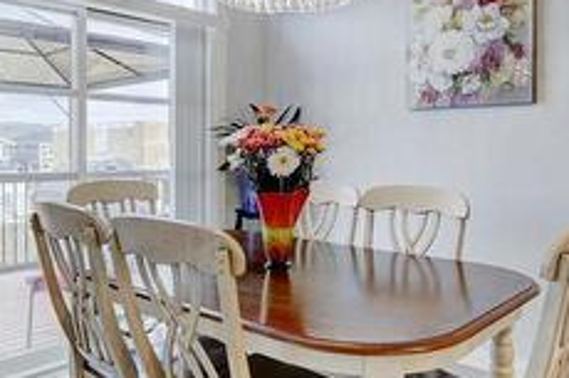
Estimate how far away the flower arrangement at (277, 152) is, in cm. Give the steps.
Edge pixels: (215, 135), (326, 135)
Actual size ~ 35.1 cm
Size in pixels = 326 - 215 = 111 px
Focal length ~ 570 px
Distance = focal length * actual size / size in pixels = 570 * 35.1 / 111 = 180.2 cm
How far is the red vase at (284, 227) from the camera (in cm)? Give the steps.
Edge pixels: (279, 191), (285, 266)
Actual size ~ 24.5 cm
Size in pixels = sqrt((285 - 279)**2 + (266 - 191)**2) = 75 px
Distance = focal length * actual size / size in pixels = 570 * 24.5 / 75 = 186.2 cm
